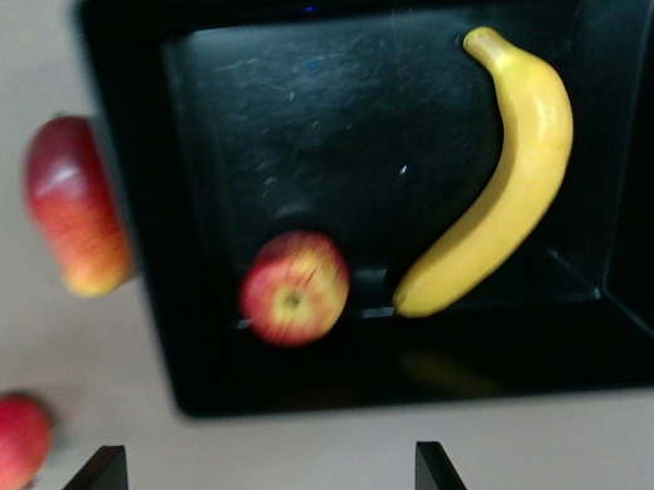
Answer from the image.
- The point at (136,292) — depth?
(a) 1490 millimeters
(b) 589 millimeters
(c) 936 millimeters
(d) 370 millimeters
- d
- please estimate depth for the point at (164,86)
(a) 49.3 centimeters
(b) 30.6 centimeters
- b
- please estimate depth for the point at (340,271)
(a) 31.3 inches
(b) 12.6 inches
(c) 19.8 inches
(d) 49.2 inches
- b
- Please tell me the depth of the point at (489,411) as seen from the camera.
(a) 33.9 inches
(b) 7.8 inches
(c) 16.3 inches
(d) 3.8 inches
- c
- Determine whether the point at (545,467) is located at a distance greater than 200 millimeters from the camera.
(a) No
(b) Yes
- b
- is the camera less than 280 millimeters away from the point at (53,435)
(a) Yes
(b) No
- b
